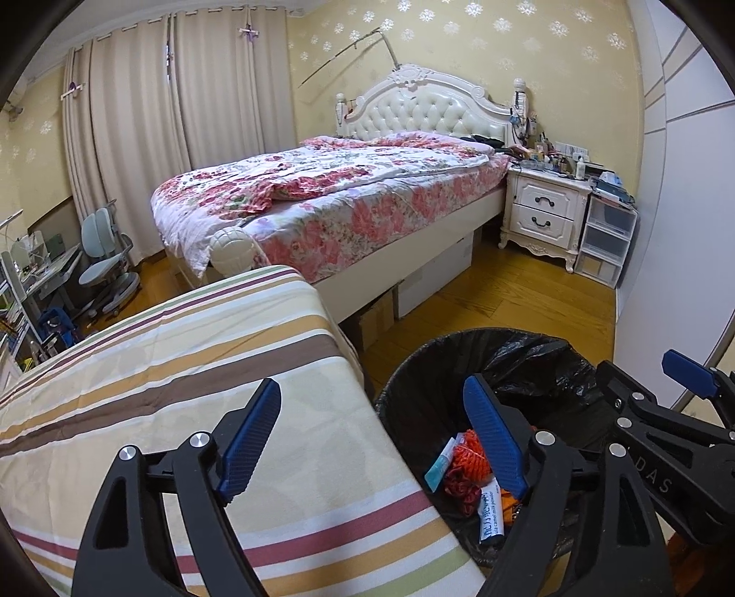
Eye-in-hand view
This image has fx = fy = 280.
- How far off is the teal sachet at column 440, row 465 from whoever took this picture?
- The depth at the teal sachet at column 440, row 465 is 26.5 centimetres.
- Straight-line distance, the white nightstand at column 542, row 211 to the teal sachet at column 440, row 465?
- The estimated distance from the teal sachet at column 440, row 465 to the white nightstand at column 542, row 211 is 161.5 centimetres.
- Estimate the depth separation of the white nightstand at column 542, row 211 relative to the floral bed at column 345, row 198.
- From the viewpoint, the white nightstand at column 542, row 211 is farther than the floral bed at column 345, row 198 by approximately 67.1 centimetres.
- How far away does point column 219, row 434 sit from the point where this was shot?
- From where the picture was taken, point column 219, row 434 is about 7.4 centimetres away.
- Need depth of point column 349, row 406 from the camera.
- From where the picture was taken, point column 349, row 406 is about 17.9 centimetres away.
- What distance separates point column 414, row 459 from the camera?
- From the lens, point column 414, row 459 is about 26.0 centimetres away.
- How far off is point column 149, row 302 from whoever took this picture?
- The z-distance from the camera to point column 149, row 302 is 155.1 centimetres.
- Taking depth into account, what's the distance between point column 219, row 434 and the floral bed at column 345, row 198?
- The distance separating point column 219, row 434 and the floral bed at column 345, row 198 is roughly 69.8 centimetres.
